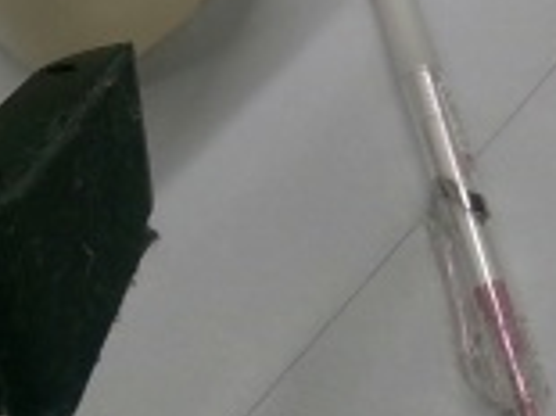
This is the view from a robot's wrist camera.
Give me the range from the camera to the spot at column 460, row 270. Around 18.5 cm
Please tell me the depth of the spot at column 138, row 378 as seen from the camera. Around 17.9 cm
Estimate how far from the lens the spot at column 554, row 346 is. Around 17.7 cm
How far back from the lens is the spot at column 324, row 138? Around 20.0 cm
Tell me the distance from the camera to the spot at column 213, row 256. Around 18.9 cm
